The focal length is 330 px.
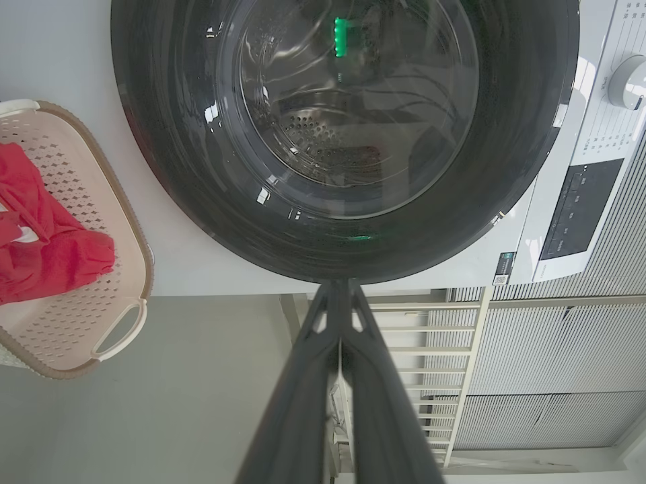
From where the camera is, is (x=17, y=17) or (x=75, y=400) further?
(x=75, y=400)

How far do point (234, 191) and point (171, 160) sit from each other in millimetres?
79

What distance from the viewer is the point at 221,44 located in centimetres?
36.4

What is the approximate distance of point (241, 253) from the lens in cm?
44.8

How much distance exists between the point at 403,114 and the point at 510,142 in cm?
12.6

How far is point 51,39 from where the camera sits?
14.06 inches

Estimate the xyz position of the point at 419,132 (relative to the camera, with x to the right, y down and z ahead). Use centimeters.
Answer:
(11.8, -13.3, 39.5)

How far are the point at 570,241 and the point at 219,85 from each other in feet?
1.748

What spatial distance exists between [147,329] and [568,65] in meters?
0.801

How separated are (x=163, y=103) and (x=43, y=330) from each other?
0.324 meters

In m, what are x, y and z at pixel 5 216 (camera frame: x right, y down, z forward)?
(-0.273, -0.022, 0.284)

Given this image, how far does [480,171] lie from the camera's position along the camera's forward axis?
14.92 inches

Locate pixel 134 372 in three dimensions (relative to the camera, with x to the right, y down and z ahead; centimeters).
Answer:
(-36.6, 25.3, 65.2)

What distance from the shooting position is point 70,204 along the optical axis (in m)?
0.453

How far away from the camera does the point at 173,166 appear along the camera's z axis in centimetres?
39.5

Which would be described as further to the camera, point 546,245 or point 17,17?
point 546,245

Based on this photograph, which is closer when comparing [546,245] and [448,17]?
[448,17]

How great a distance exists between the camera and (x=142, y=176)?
1.460ft

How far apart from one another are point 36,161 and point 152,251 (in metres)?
0.182

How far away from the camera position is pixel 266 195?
17.62 inches

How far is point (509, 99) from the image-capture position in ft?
1.096
